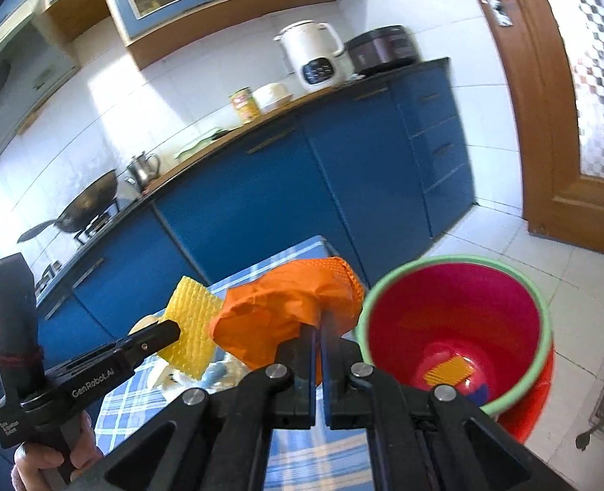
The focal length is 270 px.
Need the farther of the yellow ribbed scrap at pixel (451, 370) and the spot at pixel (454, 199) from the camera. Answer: The spot at pixel (454, 199).
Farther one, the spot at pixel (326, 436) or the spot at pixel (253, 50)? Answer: The spot at pixel (253, 50).
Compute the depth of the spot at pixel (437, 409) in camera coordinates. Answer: 56 mm.
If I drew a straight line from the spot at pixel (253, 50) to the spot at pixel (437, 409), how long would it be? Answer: 1381 mm.
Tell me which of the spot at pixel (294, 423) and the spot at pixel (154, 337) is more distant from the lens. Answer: The spot at pixel (154, 337).
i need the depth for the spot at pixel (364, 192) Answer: 877 mm.
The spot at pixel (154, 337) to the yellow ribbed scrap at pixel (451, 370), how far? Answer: 497 mm.
